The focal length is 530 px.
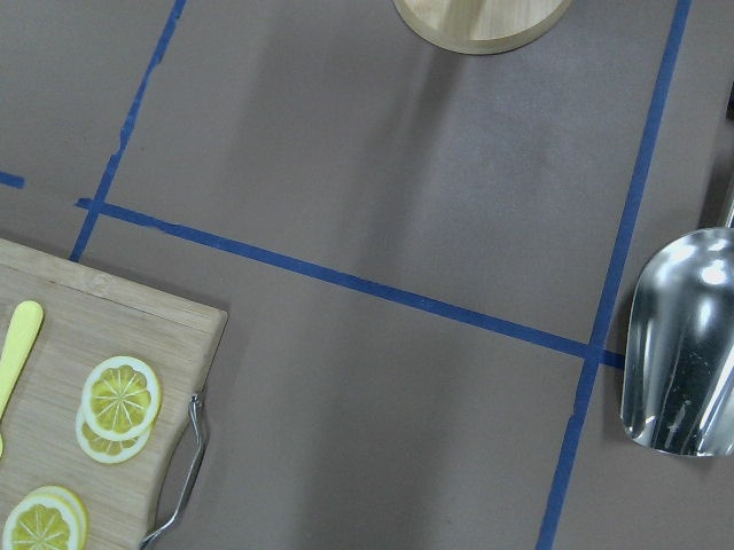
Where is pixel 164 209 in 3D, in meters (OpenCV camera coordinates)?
(-0.164, -0.052, 0.427)

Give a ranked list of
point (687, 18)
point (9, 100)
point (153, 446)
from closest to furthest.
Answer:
point (153, 446) → point (687, 18) → point (9, 100)

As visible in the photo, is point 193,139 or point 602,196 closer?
point 602,196

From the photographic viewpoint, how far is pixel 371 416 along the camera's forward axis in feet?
1.246

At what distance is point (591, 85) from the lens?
0.404 meters

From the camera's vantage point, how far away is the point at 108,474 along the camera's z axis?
37.8cm

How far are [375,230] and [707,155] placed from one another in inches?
9.73

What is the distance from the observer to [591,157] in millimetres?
394

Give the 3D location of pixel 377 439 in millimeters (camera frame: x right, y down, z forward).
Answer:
(7, 118, 376)

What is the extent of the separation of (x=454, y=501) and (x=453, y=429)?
0.048 m

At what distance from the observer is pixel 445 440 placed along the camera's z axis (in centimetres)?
37.1

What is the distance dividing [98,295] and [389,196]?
0.768ft

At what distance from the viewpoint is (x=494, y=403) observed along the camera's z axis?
371 mm

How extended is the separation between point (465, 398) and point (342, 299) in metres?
0.114

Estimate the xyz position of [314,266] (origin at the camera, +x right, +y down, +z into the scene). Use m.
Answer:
(-0.041, -0.005, 0.404)

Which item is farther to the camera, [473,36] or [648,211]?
[473,36]

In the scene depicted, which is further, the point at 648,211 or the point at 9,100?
the point at 9,100

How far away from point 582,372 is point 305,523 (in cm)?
22.0

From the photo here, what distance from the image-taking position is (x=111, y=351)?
39.3 cm

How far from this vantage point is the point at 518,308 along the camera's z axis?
380mm

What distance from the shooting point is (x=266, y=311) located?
0.402m

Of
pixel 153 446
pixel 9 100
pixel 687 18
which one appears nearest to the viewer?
pixel 153 446

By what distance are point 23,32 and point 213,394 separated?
373mm
